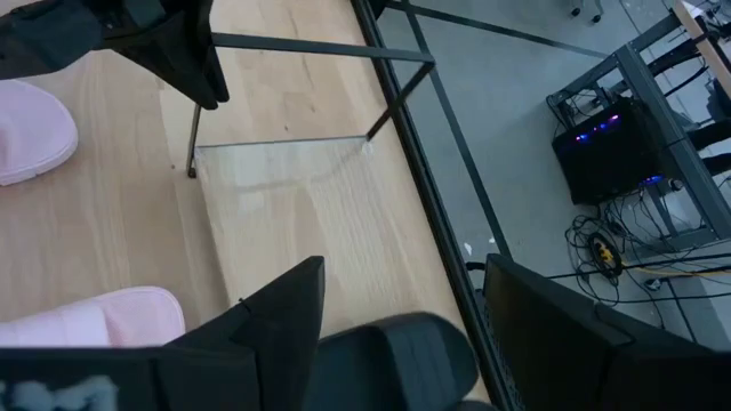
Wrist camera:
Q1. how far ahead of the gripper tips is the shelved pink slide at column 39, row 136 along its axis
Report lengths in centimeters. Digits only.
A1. 21.0

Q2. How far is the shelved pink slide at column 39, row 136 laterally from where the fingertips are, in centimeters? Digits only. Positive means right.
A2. -28.3

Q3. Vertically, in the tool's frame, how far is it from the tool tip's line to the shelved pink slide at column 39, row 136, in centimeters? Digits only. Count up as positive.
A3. 0.4

